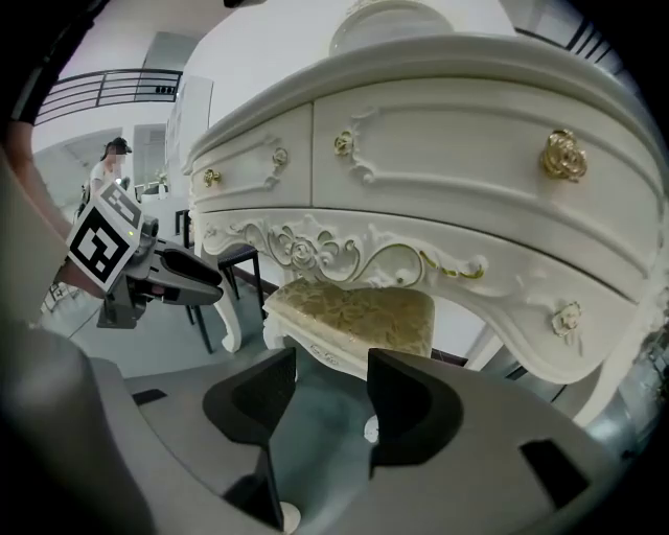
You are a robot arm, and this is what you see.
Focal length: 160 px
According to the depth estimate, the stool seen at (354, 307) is 29.7cm from the camera.
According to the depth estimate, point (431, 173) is 9.1cm from the camera.
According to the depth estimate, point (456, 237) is 9.4cm from the camera.
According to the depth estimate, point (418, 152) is 9.0cm from the camera.
